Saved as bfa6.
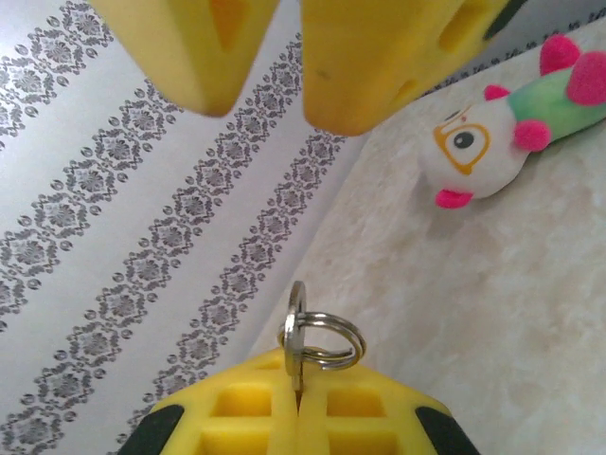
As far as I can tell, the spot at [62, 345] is 48.4 cm from the camera.
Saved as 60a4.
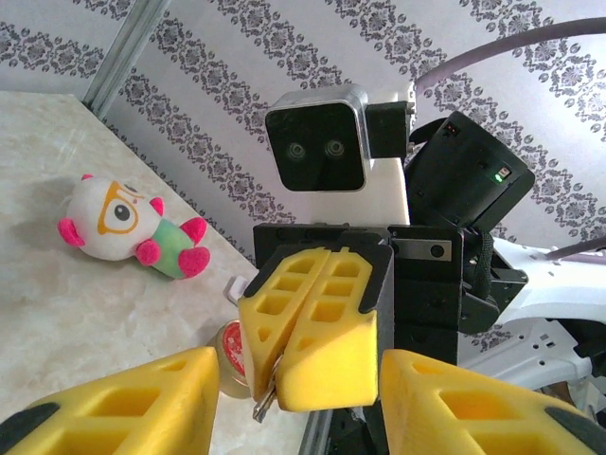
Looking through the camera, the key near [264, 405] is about 11.4 cm away.
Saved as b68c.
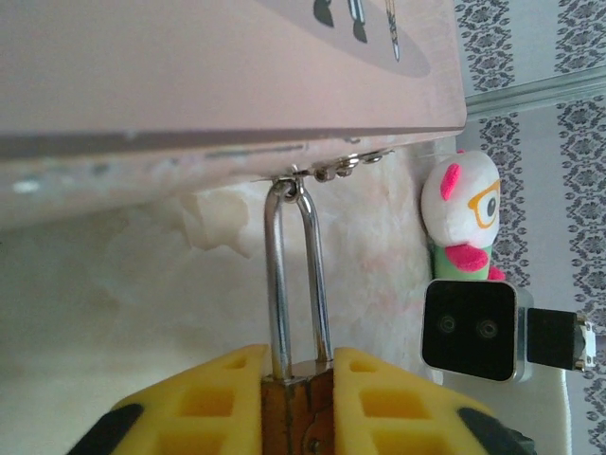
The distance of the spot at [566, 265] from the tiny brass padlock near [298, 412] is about 72.4 cm.
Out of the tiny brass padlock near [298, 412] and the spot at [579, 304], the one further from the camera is the spot at [579, 304].
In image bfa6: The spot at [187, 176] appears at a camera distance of 58.6 cm.
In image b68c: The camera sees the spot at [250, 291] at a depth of 16.8 cm.
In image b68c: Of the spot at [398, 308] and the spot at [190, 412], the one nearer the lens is the spot at [190, 412].
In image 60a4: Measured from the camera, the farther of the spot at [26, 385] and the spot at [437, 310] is the spot at [26, 385].
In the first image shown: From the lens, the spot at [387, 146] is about 68.1 cm away.
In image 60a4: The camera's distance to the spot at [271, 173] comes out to 75.8 cm.
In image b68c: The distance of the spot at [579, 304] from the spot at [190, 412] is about 72.8 cm.
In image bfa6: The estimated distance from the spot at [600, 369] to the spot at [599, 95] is 23.8 cm.
